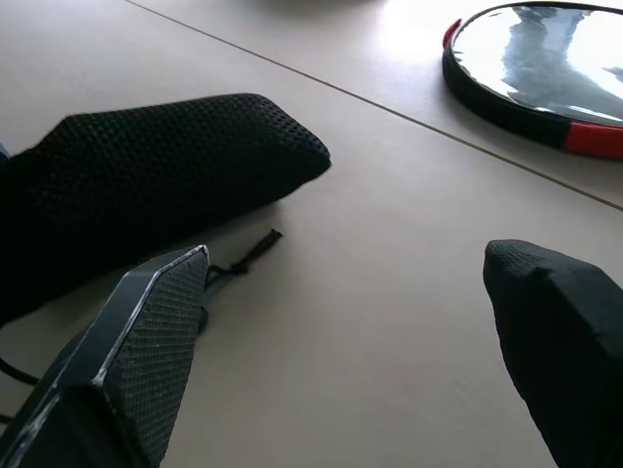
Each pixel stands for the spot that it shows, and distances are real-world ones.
Straight-line distance, point (218, 137) to point (142, 133): three centimetres.
In this photo, of point (260, 157) and point (502, 264), the one closer to the camera is point (502, 264).
Seen from the camera, point (218, 137) lies at a depth of seventeen centimetres.
Ranking point (513, 291) and point (199, 221) by depth, the farther comes out as point (199, 221).
The z-distance from the camera to point (142, 133) is sixteen centimetres.
